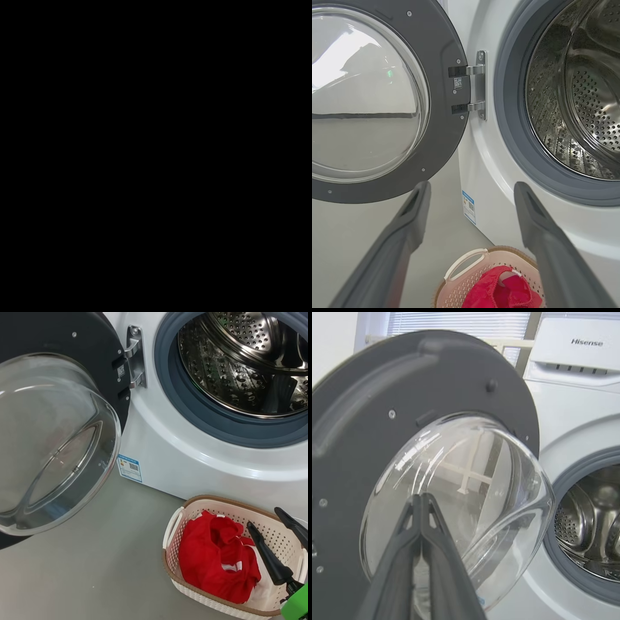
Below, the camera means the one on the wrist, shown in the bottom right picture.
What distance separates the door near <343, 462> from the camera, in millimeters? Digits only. 161
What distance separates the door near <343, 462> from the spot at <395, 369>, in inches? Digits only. 3.6
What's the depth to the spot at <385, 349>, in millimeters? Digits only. 173
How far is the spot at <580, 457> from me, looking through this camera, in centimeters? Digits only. 45.8
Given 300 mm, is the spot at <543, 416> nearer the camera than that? Nope
